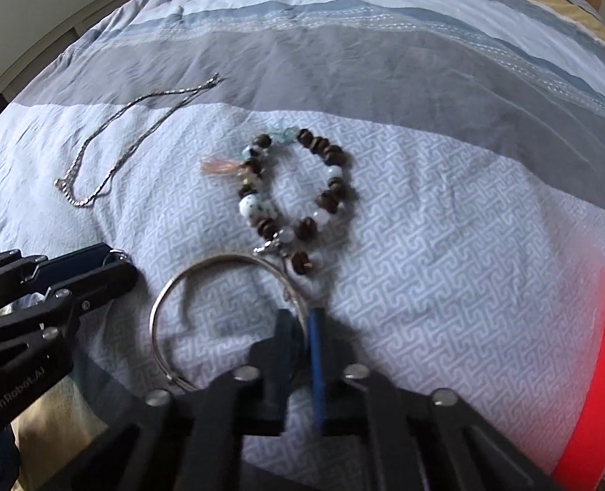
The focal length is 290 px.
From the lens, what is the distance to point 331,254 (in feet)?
0.391

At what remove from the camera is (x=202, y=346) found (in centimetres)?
10.7

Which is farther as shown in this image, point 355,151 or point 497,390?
point 355,151

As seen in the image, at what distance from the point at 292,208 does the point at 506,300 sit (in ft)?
0.347

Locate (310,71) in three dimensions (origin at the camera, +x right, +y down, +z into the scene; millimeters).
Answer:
(6, -128, 184)

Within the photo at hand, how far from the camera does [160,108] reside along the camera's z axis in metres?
0.193

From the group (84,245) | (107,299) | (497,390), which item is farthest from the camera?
(84,245)

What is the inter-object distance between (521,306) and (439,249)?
4.8cm

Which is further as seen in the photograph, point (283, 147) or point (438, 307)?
point (283, 147)

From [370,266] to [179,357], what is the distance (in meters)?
0.088

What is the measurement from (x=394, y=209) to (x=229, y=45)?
249mm

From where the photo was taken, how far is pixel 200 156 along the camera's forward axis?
153 mm

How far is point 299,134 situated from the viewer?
14.7cm

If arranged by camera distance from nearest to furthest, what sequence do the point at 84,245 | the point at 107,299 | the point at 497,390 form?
the point at 497,390 → the point at 107,299 → the point at 84,245

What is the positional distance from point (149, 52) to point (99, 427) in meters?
0.396

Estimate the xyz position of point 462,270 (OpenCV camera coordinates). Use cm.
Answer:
(6.8, 1.1, 10.8)

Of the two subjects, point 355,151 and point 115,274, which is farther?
point 355,151

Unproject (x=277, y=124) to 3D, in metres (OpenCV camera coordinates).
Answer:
(-0.015, -0.071, 0.159)

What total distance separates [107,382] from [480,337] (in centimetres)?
16.7

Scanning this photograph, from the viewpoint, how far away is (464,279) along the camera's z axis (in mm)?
106

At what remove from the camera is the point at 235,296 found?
115mm

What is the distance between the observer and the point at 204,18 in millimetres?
307

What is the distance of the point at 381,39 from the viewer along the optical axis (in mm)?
203
